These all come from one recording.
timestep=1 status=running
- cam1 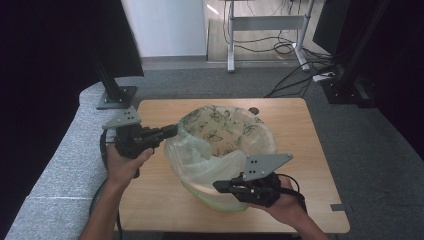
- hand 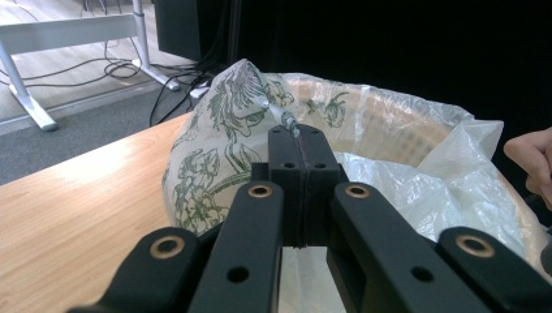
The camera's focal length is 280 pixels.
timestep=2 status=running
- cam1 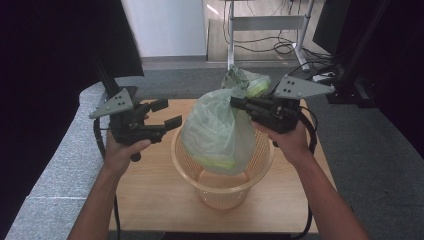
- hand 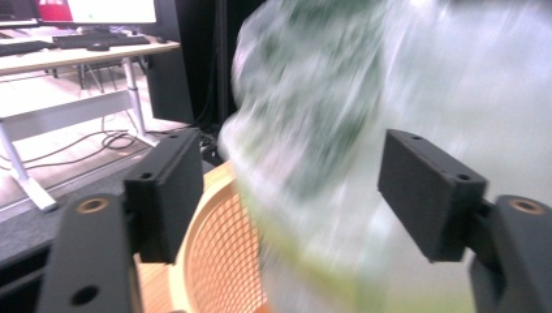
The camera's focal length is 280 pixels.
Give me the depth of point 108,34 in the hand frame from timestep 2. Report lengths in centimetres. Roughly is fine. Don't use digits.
one hundred fifty-seven centimetres
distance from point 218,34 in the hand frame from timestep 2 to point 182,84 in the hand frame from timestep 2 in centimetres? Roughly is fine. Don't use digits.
forty-seven centimetres
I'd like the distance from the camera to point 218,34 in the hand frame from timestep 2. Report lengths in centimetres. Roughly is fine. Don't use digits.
one hundred fifty-three centimetres
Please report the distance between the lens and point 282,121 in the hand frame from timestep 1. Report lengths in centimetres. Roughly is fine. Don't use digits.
thirteen centimetres
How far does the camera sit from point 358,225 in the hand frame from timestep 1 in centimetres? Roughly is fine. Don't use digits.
six centimetres
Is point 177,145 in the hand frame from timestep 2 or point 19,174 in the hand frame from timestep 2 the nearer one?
point 177,145 in the hand frame from timestep 2
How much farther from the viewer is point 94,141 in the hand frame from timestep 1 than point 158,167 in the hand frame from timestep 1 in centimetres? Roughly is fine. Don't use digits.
ninety-one centimetres
